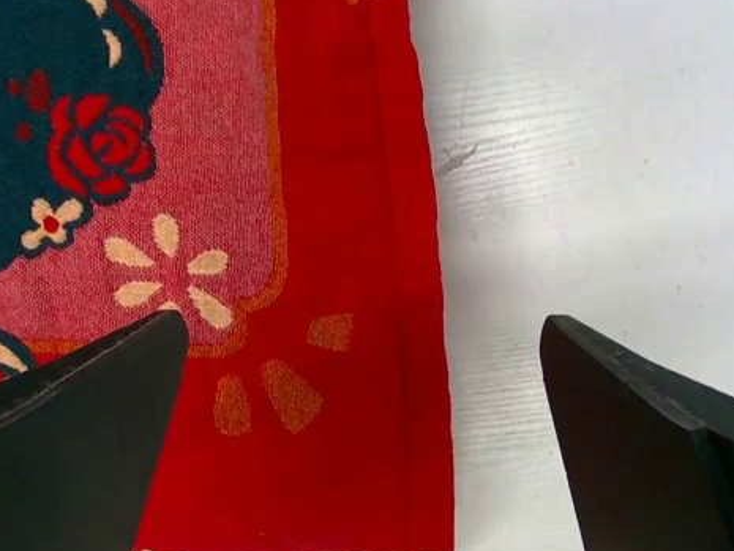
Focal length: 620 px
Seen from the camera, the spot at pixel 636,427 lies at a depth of 9.6cm.
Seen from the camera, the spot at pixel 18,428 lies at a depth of 8.5cm.
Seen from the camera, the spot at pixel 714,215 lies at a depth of 33.8cm.
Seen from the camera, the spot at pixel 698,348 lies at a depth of 34.6cm.
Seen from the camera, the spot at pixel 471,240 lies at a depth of 36.1cm.
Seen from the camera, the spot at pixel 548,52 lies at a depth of 34.4cm.
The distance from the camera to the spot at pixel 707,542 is 7.4cm.
